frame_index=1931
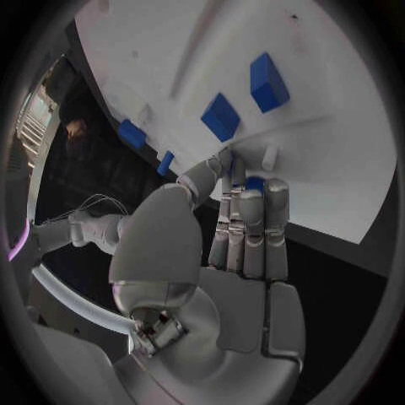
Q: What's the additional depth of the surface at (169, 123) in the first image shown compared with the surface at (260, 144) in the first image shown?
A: By about 0.05 m.
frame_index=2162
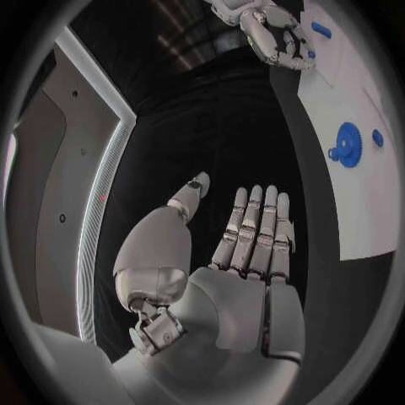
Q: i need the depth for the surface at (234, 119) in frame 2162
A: Looks like 0.79 m.
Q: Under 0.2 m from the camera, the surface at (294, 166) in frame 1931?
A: yep
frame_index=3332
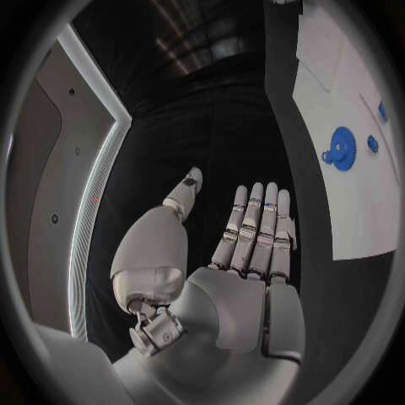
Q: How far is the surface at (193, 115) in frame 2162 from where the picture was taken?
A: Depth: 0.95 m.
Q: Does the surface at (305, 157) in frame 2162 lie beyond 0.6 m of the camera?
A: nope
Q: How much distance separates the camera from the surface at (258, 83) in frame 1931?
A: That's 0.03 m.
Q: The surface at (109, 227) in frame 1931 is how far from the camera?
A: 0.29 m.
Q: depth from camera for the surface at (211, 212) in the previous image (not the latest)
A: About 0.66 m from the camera.
